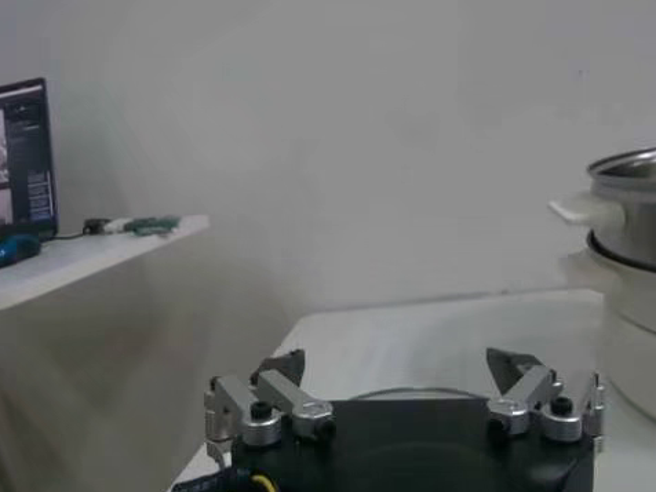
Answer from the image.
Question: Is the surface at (629, 246) located more distant from the camera compared to the surface at (438, 47)? (yes/no)
Answer: No.

Question: how far apart the surface at (334, 386) and the surface at (438, 47)
Roughly is fine. Say it as you would aloud.
Answer: Five hundred three millimetres.

Question: How far from the camera would you say the surface at (619, 117) is? Roughly is fine. Say it as you would aloud.
Answer: Six hundred sixteen millimetres.

Question: Would the surface at (127, 415) be more than 600 millimetres from the camera in this shot? (yes/no)
Answer: Yes.

Question: At what distance from the camera does the surface at (323, 112) appear? Roughly is fine. Say it as you would aloud.
Answer: Seven hundred thirty millimetres.

Question: The surface at (451, 131): less than 300 millimetres from camera? (yes/no)
Answer: No.

